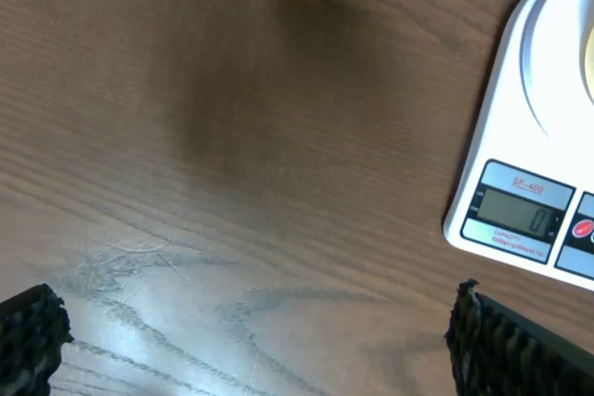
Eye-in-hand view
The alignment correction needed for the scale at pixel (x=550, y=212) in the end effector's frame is 193 millimetres right and 67 millimetres down.
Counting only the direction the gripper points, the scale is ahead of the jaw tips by 156 millimetres.
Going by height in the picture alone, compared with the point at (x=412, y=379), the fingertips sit higher.
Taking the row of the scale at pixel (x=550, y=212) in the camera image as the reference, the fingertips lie below it.
